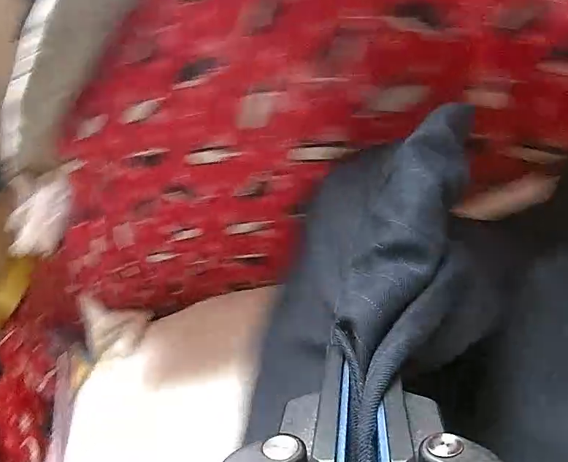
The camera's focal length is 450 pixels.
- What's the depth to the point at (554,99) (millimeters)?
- 267 mm
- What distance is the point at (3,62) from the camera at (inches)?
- 28.0 in
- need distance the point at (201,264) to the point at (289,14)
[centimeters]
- 34.7 cm
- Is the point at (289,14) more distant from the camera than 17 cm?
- yes
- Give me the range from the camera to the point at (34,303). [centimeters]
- 95.8 cm
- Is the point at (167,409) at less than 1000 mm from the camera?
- yes
